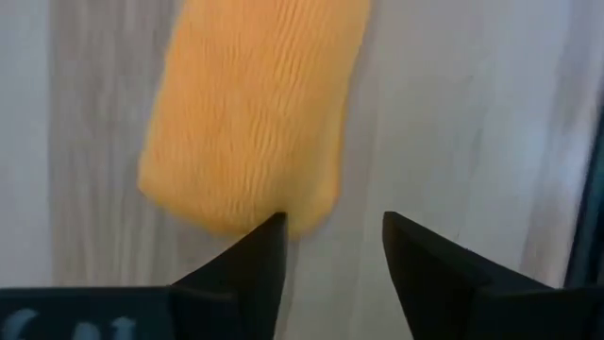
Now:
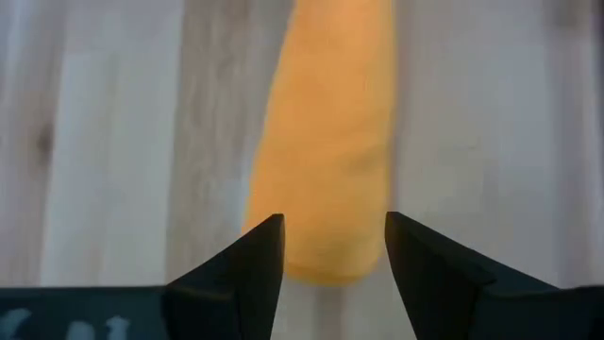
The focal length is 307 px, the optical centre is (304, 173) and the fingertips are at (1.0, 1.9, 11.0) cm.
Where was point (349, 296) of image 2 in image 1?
[299, 248]
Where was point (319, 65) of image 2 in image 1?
out of view
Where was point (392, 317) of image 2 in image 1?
[346, 271]
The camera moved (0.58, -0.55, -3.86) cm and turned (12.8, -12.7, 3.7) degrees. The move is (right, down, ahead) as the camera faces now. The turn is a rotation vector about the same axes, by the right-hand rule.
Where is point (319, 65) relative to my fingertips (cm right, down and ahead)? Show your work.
Same point in image 1: out of view, so can't triangulate
Estimated depth ≈ 16.6 cm
Right of the camera = (x − centre x) × depth / focal length = (319 − 304) × 16.6 / 307 = 0.8 cm
Down from the camera = (y − centre y) × depth / focal length = (65 − 173) × 16.6 / 307 = -5.8 cm
From the fingertips = (right, down, depth) − fingertips = (0.8, -5.8, 16.6) − (1.0, 1.9, 11.0) = (-0.2, -7.7, 5.6) cm
If I closed now, would that point be between the fingertips? no
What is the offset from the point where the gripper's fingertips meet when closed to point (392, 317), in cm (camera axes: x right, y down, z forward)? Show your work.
Same point in image 1: (346, 271)
Lens distortion: small
Without the rotation = (346, 271) rotated by (-12.8, 12.7, -3.7) degrees = (438, 358)
Shift in x = 438 − 392 = 46 px
Pixels from centre = 438 − 304 = 134 px
Depth = (focal length × move right − pixels from centre × move ahead) / shift = (307 × 0.58 − 134 × (-3.86)) / 46 = (178.06 − (-517.24)) / 46 = 695.3 / 46 = 15.1 cm
Right of the camera = (x − centre x) × depth / focal length = (392 − 304) × 15.1 / 307 = 4.3 cm
Down from the camera = (y − centre y) × depth / focal length = (317 − 173) × 15.1 / 307 = 7.1 cm
From the fingertips = (right, down, depth) − fingertips = (4.3, 7.1, 15.1) − (1.0, 1.9, 11.0) = (3.3, 5.2, 4.1) cm
If I closed now, would that point be between the fingertips? no
